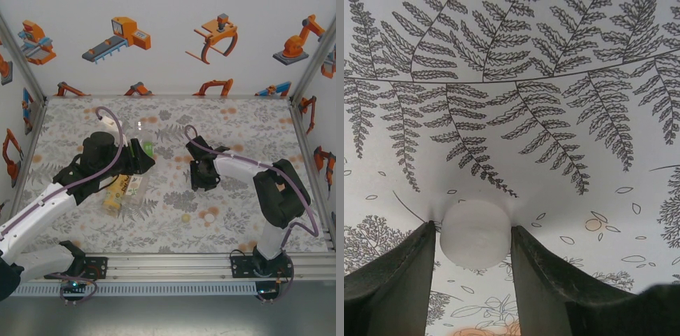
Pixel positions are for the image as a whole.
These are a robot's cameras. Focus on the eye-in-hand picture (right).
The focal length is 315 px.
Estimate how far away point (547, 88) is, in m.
0.111
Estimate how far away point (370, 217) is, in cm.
15.0
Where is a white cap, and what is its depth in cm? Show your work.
Location: (474, 239)
Edge pixels: (474, 269), (476, 199)
Apparent span = sqrt((476 - 474)^2 + (269 - 199)^2) = 70 px
Real span: about 3.2 cm
Distance from the camera = focal length * real span / apparent span = 315 * 3.2 / 70 = 14.4 cm
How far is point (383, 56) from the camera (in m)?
0.109
